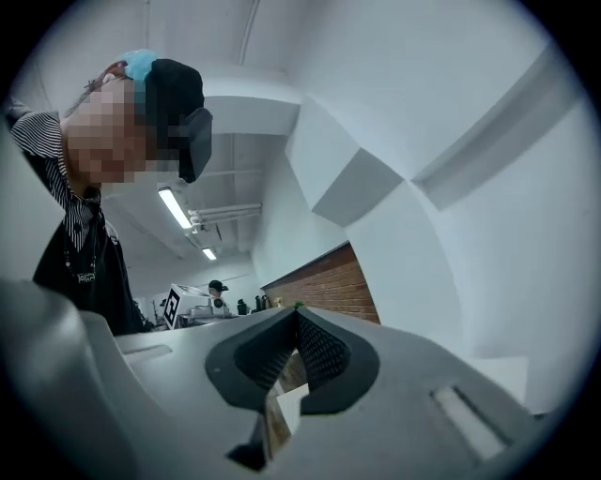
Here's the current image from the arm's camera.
The distance from the surface at column 234, row 161 to the surface at column 309, row 357 is 2.929 metres.
The camera sees the surface at column 211, row 306 at a depth of 0.214 metres.
Measured from the camera, the surface at column 234, row 117 is 0.642 metres away.
By my estimate, the surface at column 315, row 367 is 0.073 metres from the camera.
As the crow flies, the surface at column 249, row 114 to the surface at column 315, row 367 is 1.067 metres.
